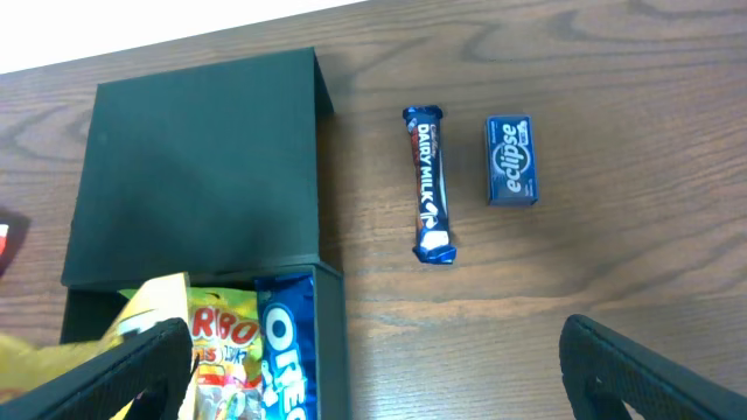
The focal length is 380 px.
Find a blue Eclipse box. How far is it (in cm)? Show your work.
Location: (509, 141)
Endpoints: (509, 116), (513, 206)
Size in pixels = √((513 - 509)² + (206 - 116)²) = 90 px
True size ≈ 7.9 cm
Depth = focal length × true size / size in pixels = 380 × 7.9 / 90 = 33.4 cm
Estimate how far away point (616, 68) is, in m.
0.35
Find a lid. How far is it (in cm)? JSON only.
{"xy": [195, 204], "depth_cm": 28.6}
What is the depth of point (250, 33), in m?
0.43
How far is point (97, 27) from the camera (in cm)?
43.4
